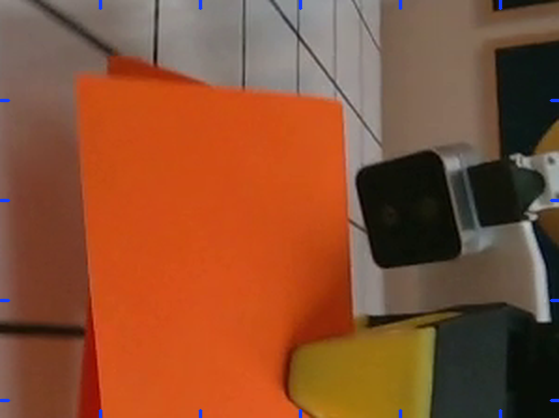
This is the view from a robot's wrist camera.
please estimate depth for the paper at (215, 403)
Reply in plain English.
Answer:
Estimated at 0.189 m.
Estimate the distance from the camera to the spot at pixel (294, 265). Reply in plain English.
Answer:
I'd estimate 0.211 m.
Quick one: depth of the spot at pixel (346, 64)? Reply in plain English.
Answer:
Roughly 0.637 m.
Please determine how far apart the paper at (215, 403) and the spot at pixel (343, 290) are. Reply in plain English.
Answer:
0.054 m
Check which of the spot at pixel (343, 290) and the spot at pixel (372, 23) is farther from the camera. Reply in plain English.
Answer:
The spot at pixel (372, 23), it's more distant.
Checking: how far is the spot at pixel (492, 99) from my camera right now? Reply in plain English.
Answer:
Maybe 0.831 m.
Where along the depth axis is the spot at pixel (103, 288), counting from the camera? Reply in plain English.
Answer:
Around 0.174 m.
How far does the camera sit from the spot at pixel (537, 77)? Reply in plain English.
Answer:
Somewhere near 0.825 m.
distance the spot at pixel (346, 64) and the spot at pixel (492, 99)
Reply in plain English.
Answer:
Estimated: 0.258 m.
